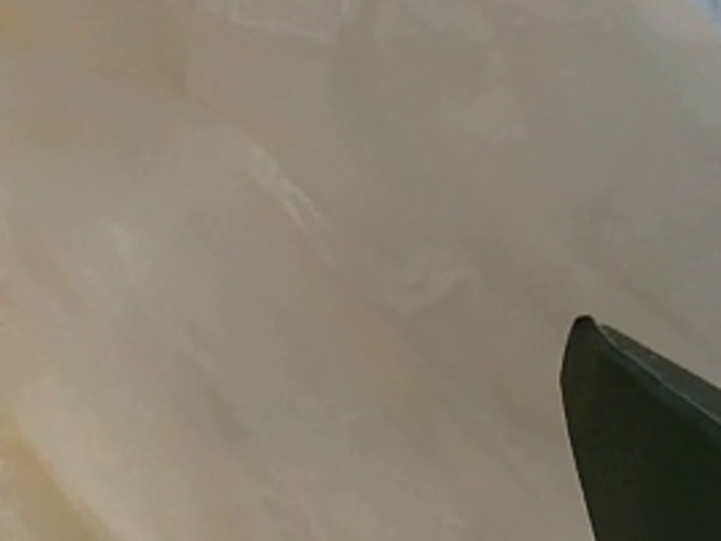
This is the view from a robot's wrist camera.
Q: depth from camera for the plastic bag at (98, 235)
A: 24.0 cm
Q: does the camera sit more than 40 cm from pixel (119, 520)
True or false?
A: False
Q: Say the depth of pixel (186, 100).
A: 24.9 cm
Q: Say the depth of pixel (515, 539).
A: 25.0 cm
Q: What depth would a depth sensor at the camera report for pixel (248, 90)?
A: 24.6 cm
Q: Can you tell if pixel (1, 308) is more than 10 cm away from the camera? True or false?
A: True
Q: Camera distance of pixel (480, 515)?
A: 25.0 cm
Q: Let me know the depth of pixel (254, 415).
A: 24.4 cm
